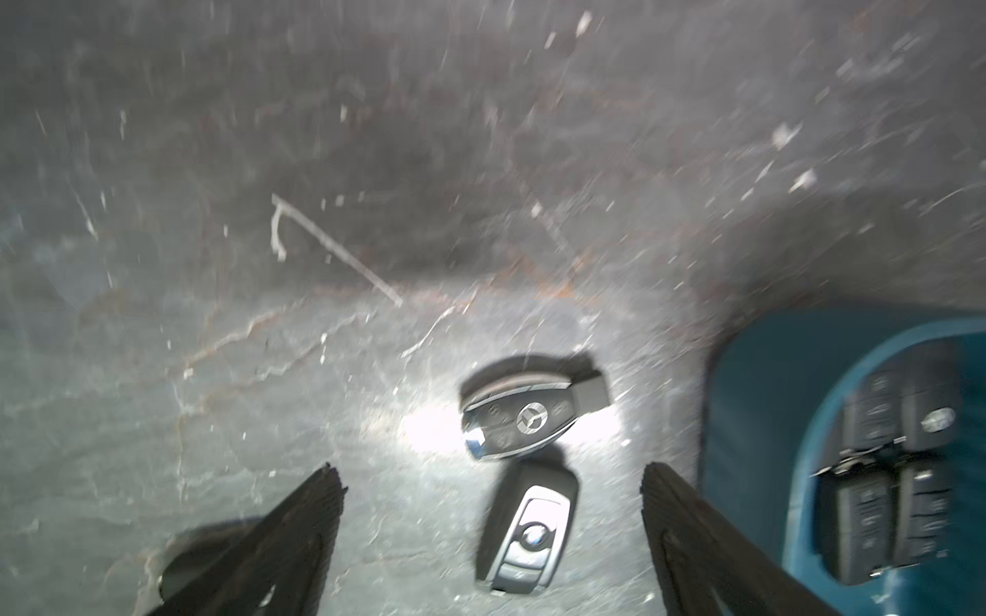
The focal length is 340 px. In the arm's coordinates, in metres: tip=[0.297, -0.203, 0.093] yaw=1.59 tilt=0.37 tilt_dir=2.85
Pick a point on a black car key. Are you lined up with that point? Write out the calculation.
Black car key: pixel (518, 414)
Going straight down, the gripper lands at: (474, 389)
Offset right in the image ≈ 0.020 m
Offset up in the image ≈ -0.009 m
Image right, in the arm's axes = (cos(yaw), sin(yaw)) = (cos(1.59), sin(1.59)) = (-0.019, 1.000)
Image up, in the arm's axes = (-sin(yaw), cos(yaw)) = (-1.000, -0.019)
Move = offset right × image right + offset up × image up = 0.020 × (-0.019, 1.000) + (-0.009) × (-1.000, -0.019) = (0.009, 0.020) m
Goal = tip + move = (0.297, -0.203) + (0.009, 0.020) = (0.306, -0.183) m
Length of the move = √(0.009² + 0.020²) = 0.022 m
Lined up (within 0.02 m)? 0.022 ≥ 0.02, so no
